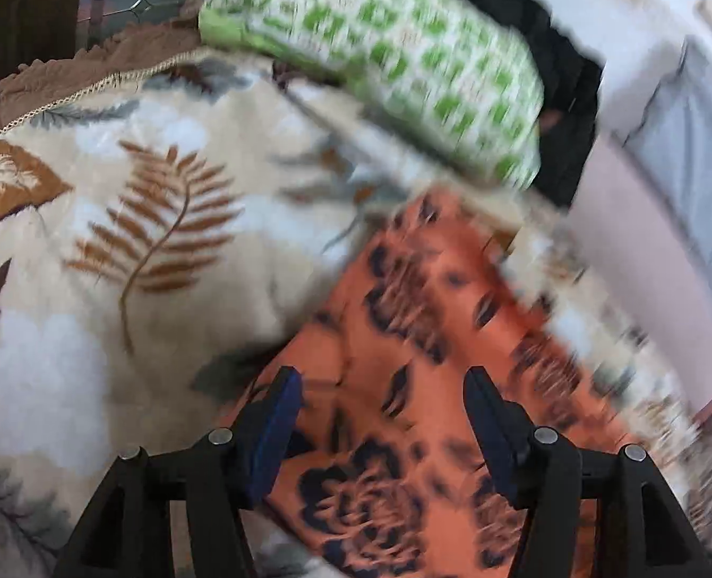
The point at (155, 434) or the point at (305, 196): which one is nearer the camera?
The point at (155, 434)
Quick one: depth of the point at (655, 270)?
Roughly 38.0 cm
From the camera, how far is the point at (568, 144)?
Roughly 38.7 cm
